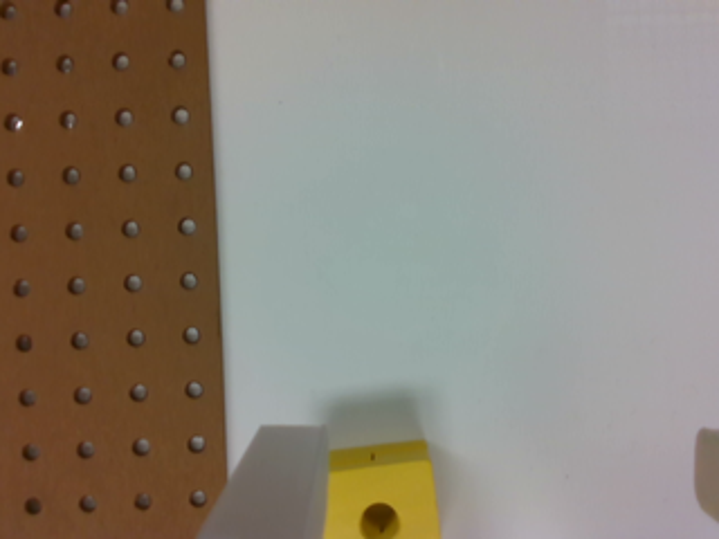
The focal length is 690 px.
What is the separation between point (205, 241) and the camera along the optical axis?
0.32 m

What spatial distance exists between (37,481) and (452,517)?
7.58 inches

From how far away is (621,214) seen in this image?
318 mm

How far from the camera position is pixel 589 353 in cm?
32.0

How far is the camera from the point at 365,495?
29.3 cm

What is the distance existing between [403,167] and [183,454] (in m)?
0.17

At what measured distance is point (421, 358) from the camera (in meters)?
0.32

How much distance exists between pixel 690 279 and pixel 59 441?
29.9 cm

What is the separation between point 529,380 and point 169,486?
17.3 cm

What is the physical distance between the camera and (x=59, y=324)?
1.043 feet

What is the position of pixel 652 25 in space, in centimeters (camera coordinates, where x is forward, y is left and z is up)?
(31.6, -13.2, 11.0)

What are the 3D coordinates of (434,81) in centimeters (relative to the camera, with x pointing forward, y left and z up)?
(31.7, -3.4, 8.5)

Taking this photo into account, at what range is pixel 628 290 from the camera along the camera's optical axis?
0.32 meters

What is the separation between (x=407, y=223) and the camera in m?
0.32

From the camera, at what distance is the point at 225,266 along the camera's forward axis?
320mm

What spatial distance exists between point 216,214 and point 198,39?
0.08m

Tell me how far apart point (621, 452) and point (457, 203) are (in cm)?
13.8

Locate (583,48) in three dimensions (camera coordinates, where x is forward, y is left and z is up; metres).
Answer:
(0.316, -0.101, 0.100)
